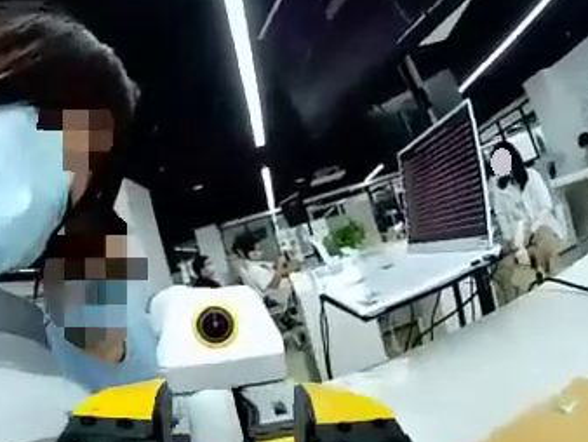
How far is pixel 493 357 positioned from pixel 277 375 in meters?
0.39

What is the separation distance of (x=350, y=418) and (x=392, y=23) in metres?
0.71

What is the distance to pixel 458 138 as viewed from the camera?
625 millimetres

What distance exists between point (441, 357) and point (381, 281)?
20.5 cm

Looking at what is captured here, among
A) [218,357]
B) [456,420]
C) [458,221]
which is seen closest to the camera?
[218,357]

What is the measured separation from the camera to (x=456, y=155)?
2.102 feet

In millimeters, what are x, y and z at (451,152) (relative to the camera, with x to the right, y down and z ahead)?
(309, -131, 659)

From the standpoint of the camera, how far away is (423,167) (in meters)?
0.78

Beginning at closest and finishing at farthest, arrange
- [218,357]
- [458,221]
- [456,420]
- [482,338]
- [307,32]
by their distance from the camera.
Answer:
[218,357] < [456,420] < [482,338] < [458,221] < [307,32]

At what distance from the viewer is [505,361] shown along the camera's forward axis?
40.9cm

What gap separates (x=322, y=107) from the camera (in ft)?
2.98

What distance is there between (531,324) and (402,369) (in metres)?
0.23

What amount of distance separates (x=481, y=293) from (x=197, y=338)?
2.401 ft

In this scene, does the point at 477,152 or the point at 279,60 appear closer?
the point at 477,152

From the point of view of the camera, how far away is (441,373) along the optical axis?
1.506ft

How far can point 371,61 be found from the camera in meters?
0.71

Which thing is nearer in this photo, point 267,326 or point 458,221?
point 267,326

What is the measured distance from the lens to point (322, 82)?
2.854 ft

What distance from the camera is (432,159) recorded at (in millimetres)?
741

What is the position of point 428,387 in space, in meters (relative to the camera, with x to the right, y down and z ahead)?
(0.189, 0.215, 0.432)

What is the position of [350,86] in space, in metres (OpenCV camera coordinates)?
(0.138, -0.306, 0.798)

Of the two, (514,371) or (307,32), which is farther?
(307,32)

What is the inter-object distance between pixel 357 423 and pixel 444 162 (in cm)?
68.6
